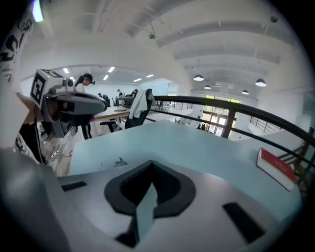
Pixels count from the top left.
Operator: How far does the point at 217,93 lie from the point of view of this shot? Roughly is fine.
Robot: 5.22 m, roughly.
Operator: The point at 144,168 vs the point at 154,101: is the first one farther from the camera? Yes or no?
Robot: no
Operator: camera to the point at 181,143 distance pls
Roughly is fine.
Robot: Looks like 0.40 m.
